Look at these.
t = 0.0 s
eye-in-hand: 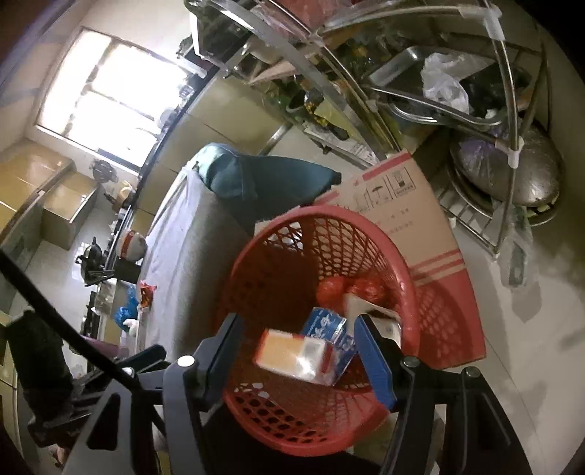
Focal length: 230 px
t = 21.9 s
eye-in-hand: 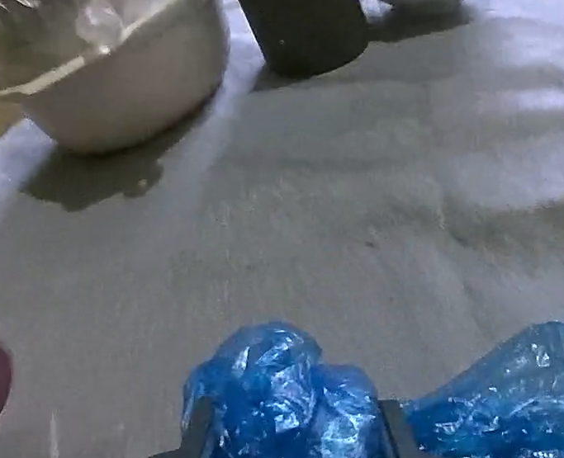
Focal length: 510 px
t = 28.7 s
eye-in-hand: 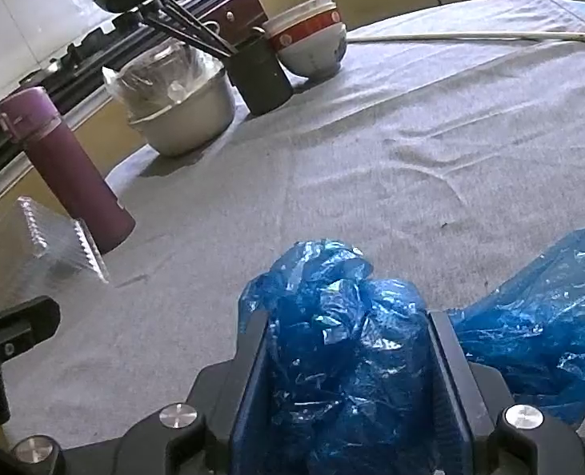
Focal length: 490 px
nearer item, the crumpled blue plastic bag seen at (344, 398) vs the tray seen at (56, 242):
the crumpled blue plastic bag
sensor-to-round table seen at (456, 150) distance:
0.403 m
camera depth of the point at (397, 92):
0.544 m
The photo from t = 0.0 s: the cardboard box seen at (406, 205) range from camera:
0.286 m
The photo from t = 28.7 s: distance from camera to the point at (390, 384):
0.104 m
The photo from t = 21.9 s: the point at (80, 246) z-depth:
0.279 m
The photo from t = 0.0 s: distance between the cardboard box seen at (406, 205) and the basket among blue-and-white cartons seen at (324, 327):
0.203 m
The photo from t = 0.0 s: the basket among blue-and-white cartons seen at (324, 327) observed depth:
0.271 m
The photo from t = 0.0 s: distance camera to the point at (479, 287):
0.455 m
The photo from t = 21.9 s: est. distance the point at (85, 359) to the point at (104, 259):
0.061 m
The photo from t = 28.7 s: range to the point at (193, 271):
0.453 m
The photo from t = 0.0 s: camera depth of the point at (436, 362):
0.198 m
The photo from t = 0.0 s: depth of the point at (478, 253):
0.480 m
